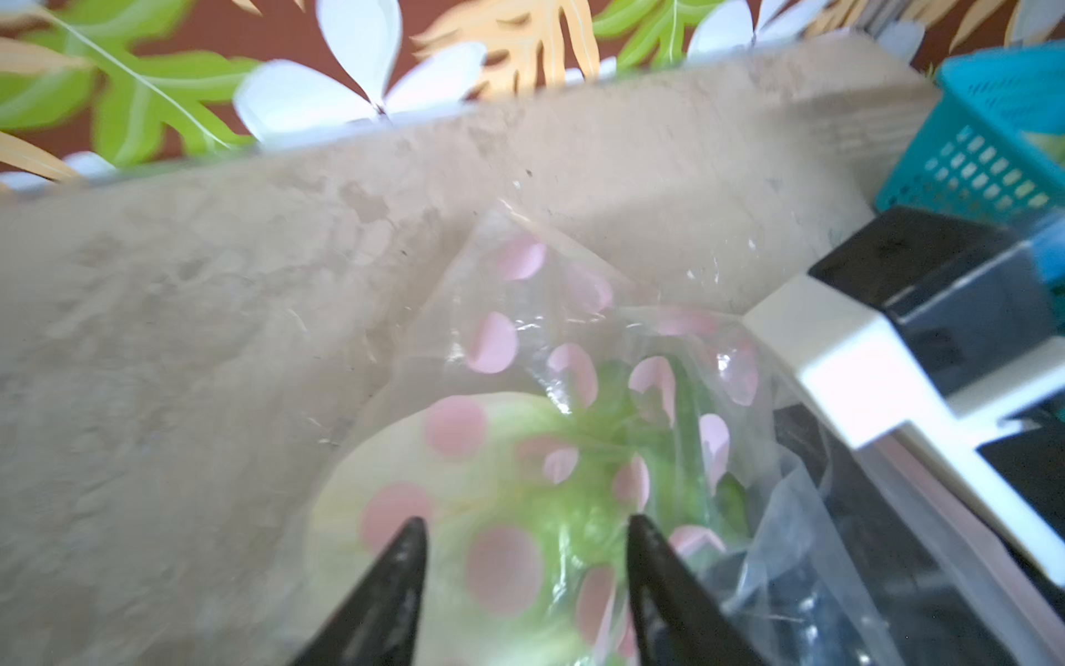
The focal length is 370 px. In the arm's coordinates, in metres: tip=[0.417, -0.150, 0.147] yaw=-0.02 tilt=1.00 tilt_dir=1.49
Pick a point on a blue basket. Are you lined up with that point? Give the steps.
Blue basket: pixel (970, 172)
Spot straight below the gripper: (507, 552)
Offset right in the picture ≈ 0.337 m
Offset up in the picture ≈ 0.233 m
Picture right, in the arm's axes = (cos(yaw), sin(yaw)) = (cos(-0.02), sin(-0.02)) = (1.000, -0.020)
Picture up, in the arm's axes = (-sin(yaw), cos(yaw)) = (0.020, 1.000)
Move = offset right × picture right + offset up × picture up = 0.337 × (1.000, -0.020) + 0.233 × (0.020, 1.000) = (0.342, 0.226) m
Target = tip + move = (0.417, -0.150) + (0.342, 0.226) = (0.759, 0.076) m
Length of the move = √(0.342² + 0.226²) = 0.410 m
Lined up (within 0.02 m)? 0.410 ≥ 0.02, so no
